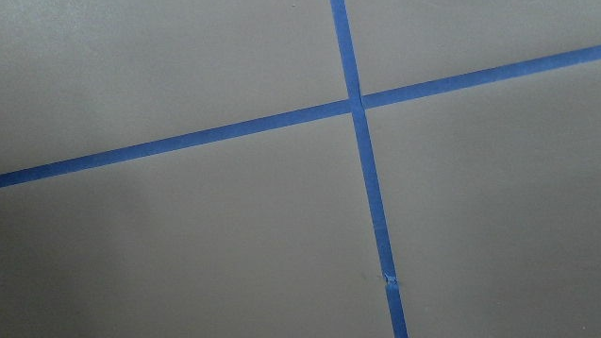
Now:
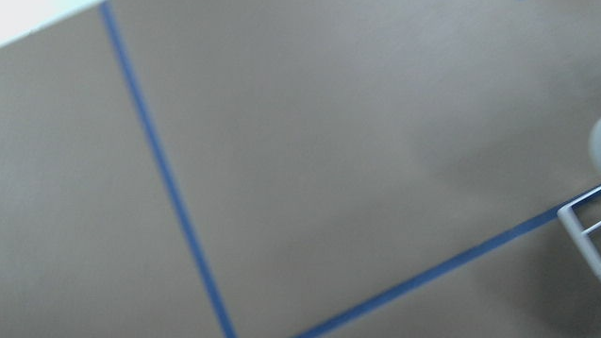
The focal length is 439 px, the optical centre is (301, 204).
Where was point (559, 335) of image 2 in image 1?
out of view
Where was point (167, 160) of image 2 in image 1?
out of view
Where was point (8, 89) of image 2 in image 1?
out of view
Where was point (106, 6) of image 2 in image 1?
out of view
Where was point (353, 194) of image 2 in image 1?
out of view
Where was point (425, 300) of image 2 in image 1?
[592, 81]
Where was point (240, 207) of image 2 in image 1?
out of view
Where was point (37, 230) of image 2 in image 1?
out of view
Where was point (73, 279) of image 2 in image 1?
out of view
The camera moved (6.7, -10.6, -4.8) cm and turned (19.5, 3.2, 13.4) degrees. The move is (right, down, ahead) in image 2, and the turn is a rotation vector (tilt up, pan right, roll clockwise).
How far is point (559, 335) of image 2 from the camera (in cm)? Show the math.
In image 1: out of view, so can't triangulate
Estimated depth ≈ 37.8 cm
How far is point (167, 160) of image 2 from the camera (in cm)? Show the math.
In image 1: out of view, so can't triangulate
Estimated depth ≈ 42.8 cm
